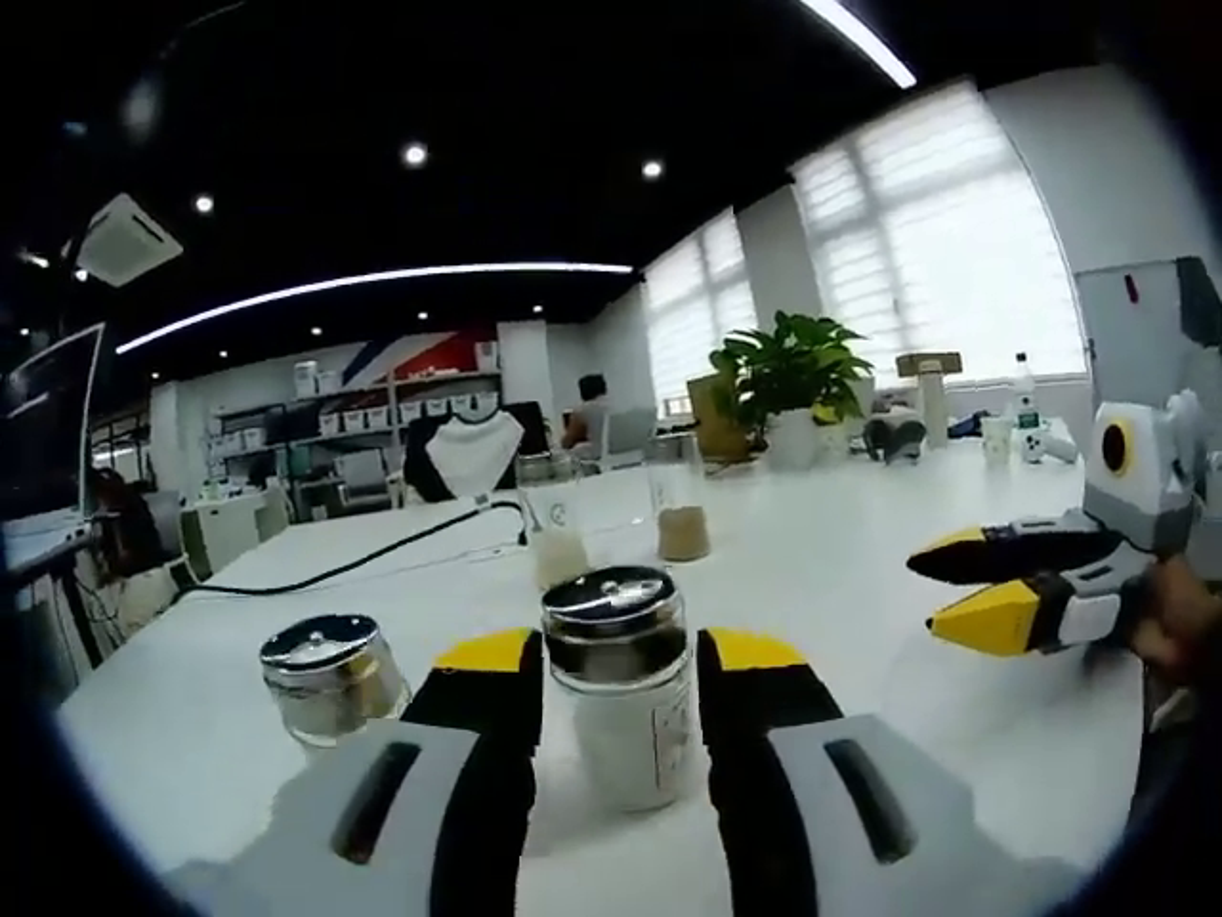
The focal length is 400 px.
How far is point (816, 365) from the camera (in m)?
0.773
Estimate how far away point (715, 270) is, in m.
3.249
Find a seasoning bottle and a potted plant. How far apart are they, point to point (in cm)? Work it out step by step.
Seasoning bottle: pixel (673, 453), depth ≈ 37.4 cm
Potted plant: pixel (787, 381), depth ≈ 83.4 cm
Offset across the image ≈ 35.9 cm
Depth offset = 83.4 - 37.4 = 46.0 cm
Total distance = sqrt(offset across the image^2 + depth offset^2) = sqrt(35.9^2 + 46.0^2) = 58.4 cm
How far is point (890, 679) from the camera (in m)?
0.146
